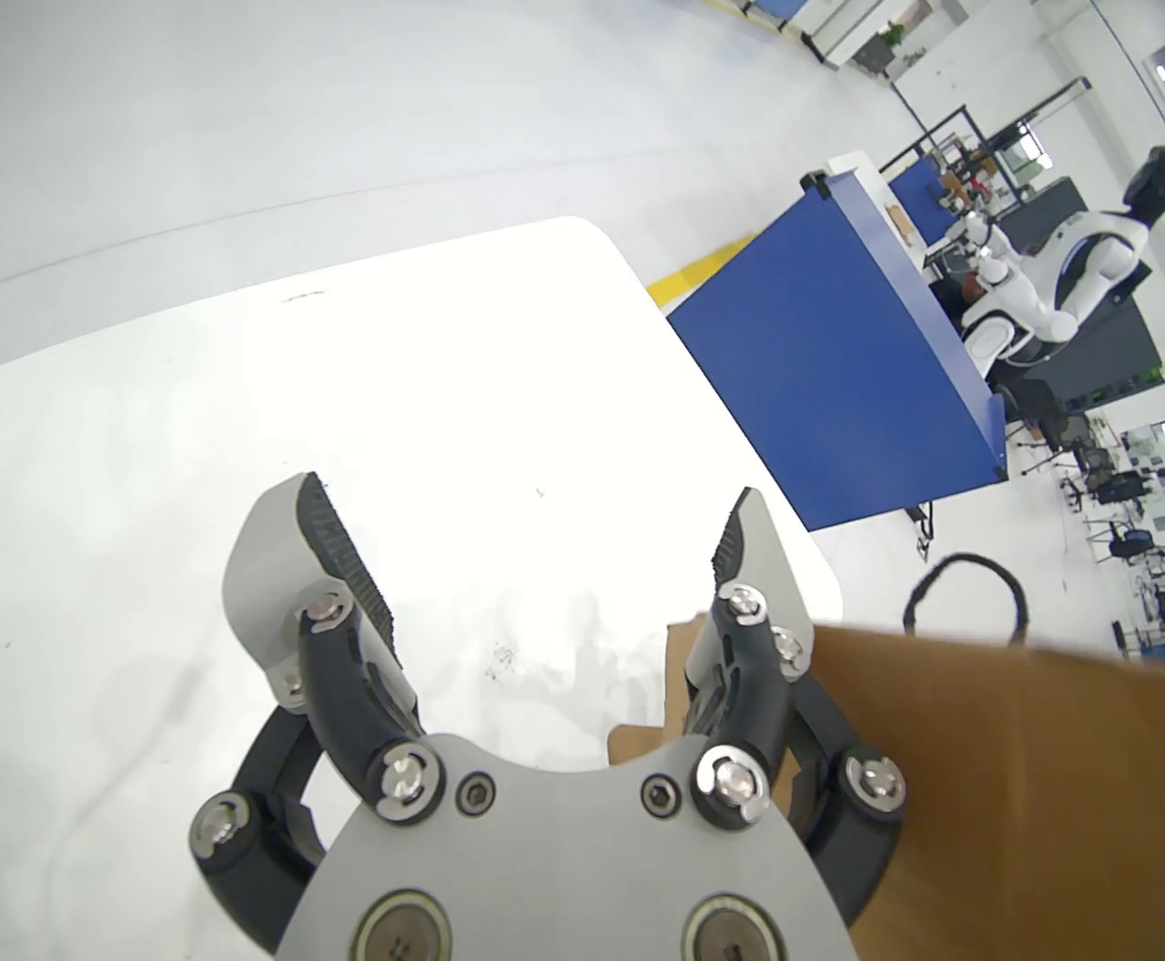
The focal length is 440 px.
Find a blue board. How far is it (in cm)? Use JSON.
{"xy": [819, 335], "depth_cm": 79.2}
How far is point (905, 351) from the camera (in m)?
0.73
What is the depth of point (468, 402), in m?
0.35
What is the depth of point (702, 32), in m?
3.26
